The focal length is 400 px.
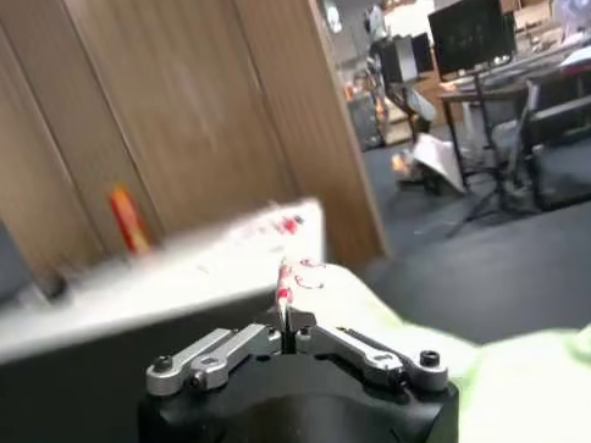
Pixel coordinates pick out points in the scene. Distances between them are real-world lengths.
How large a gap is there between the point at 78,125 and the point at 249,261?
1.06 metres

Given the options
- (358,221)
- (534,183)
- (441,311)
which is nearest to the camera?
(441,311)

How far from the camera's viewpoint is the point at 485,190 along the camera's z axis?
3.00 meters

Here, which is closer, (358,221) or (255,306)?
(255,306)

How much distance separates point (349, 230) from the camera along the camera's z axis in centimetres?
114.9

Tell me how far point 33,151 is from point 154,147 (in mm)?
586

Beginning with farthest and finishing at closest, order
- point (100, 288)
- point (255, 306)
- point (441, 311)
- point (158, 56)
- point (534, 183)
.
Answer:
1. point (534, 183)
2. point (158, 56)
3. point (100, 288)
4. point (255, 306)
5. point (441, 311)

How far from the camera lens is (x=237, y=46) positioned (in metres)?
1.28

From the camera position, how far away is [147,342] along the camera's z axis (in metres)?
0.59

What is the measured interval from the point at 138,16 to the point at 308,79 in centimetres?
60.6

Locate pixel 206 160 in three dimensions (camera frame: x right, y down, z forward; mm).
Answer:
(-305, -209, 1360)

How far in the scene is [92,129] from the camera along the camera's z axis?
1.39 meters

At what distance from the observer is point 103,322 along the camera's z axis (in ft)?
2.38

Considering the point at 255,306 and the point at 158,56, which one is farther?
the point at 158,56

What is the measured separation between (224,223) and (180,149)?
37.9cm

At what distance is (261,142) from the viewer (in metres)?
1.38

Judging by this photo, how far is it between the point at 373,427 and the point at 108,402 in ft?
1.45

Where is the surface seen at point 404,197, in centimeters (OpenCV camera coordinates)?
(92.5, -20.8, 349.9)

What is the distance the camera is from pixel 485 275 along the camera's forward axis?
475 mm

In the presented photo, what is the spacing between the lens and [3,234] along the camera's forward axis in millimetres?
1034

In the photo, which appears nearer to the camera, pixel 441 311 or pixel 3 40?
pixel 441 311

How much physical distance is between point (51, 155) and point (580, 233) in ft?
5.61

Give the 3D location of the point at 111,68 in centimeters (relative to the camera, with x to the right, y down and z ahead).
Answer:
(-57.8, -47.9, 121.9)
